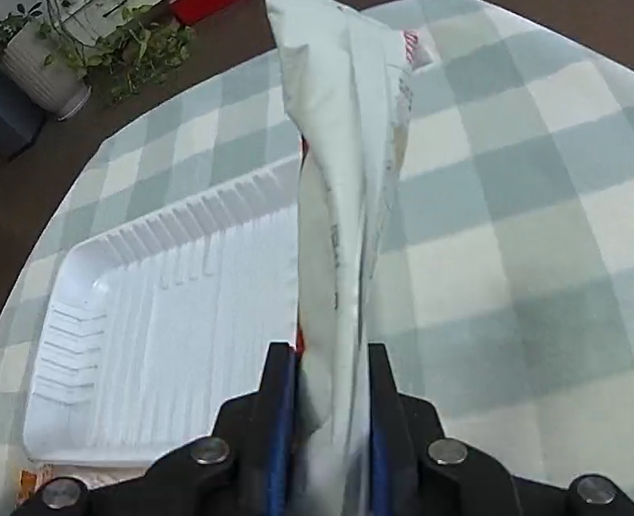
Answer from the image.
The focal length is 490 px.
(1) How far back from the lens is the surface at <378, 307>?
A: 18.1 centimetres
B: 26.2 centimetres
Solution: B
(2) Is the surface at <314, 456> further away from the camera than the surface at <601, 10>?
A: No
B: Yes
Solution: A
(3) Which of the surface at <514, 309> and the surface at <182, 276> is at the greater distance from the camera?
A: the surface at <514, 309>
B: the surface at <182, 276>
Solution: B
